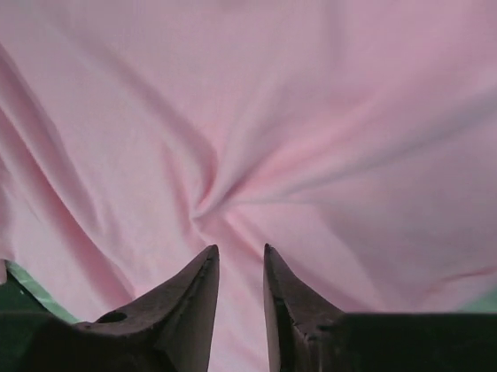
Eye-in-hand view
**Question:** Please estimate how far the pink cloth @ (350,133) lies ahead of the gripper tips along its pointing axis.
**Answer:** 0.070m

**Question:** Operator question: is the pink cloth on the right of the gripper? Write 1 for yes and 0 for no.
**Answer:** 1

